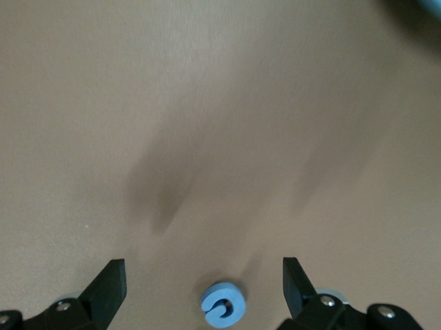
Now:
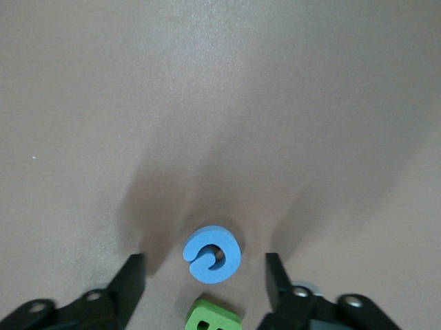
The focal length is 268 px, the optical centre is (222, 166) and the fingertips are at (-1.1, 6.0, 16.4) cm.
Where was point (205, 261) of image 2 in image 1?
[218, 310]
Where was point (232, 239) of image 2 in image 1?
[239, 294]
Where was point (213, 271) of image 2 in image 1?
[224, 319]
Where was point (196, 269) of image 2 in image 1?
[210, 317]
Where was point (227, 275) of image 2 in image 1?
[234, 321]
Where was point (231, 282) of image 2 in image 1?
[237, 326]
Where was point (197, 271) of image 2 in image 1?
[211, 318]
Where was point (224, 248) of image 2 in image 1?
[233, 301]
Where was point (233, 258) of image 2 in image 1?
[239, 308]
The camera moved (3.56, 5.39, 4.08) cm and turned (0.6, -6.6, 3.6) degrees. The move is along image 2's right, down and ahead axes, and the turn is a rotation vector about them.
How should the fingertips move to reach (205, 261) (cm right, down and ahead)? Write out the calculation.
Same point in image 1: (218, 310)
Lens distortion: small
With the camera's turn undone = (218, 310) rotated by (-0.6, 6.6, -3.6) degrees = (258, 314)
Disparity in x = 258 − 205 = 53 px
Pixels from centre = 258 − 222 = 36 px
Depth = (focal length × move right − pixels from centre × move ahead) ÷ disparity = (268 × 3.56 − 36 × 4.08) ÷ 53 = (954.08 − 146.88) ÷ 53 = 807.2 ÷ 53 = 15.2 cm
Right of the camera = (x − centre x) × depth ÷ focal length = (205 − 222) × 15.2 ÷ 268 = -1.0 cm
Down from the camera = (y − centre y) × depth ÷ focal length = (261 − 166) × 15.2 ÷ 268 = 5.4 cm
From the fingertips = (right, down, depth) − fingertips = (-1.0, 5.4, 15.2) − (-1.1, 6.0, 16.4) = (0.1, -0.6, -1.2) cm
Between the fingers? yes
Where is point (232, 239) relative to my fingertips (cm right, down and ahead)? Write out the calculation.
Same point in image 1: (239, 294)
Lens distortion: small
With the camera's turn undone = (239, 294) rotated by (-0.6, 6.6, -3.6) degrees = (279, 297)
Disparity in y = 297 − 239 = 58 px
Pixels from centre = 297 − 166 = 131 px
Depth = (focal length × move down − pixels from centre × move ahead) ÷ disparity = (268 × 5.39 − 131 × 4.08) ÷ 58 = (1444.52 − 534.48) ÷ 58 = 910.04 ÷ 58 = 15.7 cm
Right of the camera = (x − centre x) × depth ÷ focal length = (232 − 222) × 15.7 ÷ 268 = 0.6 cm
Down from the camera = (y − centre y) × depth ÷ focal length = (239 − 166) × 15.7 ÷ 268 = 4.3 cm
From the fingertips = (right, down, depth) − fingertips = (0.6, 4.3, 15.7) − (-1.1, 6.0, 16.4) = (1.7, -1.7, -0.7) cm
Between the fingers? maybe
